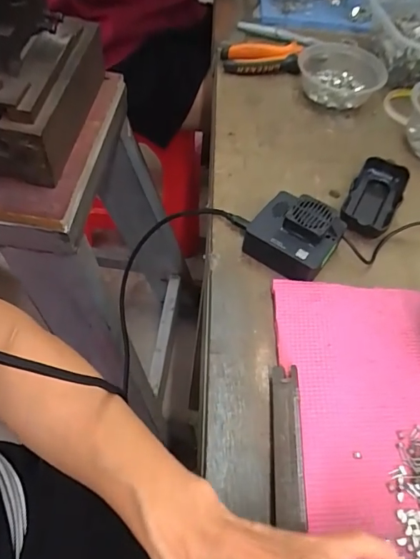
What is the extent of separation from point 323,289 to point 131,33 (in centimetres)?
68.7

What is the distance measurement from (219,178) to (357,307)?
20.5 cm

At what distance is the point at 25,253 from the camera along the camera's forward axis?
561mm

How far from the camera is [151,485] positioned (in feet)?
0.877

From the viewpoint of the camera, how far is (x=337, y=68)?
614 mm

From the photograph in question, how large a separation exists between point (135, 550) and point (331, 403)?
0.270 m

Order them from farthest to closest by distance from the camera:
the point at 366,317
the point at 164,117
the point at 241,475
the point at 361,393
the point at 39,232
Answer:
the point at 164,117 > the point at 39,232 > the point at 366,317 > the point at 361,393 > the point at 241,475

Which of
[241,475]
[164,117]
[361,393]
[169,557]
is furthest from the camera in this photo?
[164,117]

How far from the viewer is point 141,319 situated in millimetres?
1205

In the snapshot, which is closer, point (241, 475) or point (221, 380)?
point (241, 475)

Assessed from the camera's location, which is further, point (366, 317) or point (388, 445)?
point (366, 317)

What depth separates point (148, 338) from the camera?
115.2 cm

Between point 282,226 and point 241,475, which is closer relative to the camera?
point 241,475

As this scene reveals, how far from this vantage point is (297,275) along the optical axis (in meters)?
0.419

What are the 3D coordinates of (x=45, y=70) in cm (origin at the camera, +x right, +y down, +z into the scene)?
(-18.1, -23.1, 49.3)

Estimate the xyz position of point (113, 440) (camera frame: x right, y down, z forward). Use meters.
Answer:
(-0.062, 0.104, 0.288)

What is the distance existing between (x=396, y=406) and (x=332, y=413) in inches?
2.10

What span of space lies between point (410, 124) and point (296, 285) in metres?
0.300

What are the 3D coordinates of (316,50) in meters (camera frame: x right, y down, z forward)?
(0.143, -0.308, 0.602)

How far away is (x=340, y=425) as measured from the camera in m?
0.347

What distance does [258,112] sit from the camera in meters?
0.588

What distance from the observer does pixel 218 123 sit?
0.573m

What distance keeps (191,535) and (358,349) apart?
0.212 metres
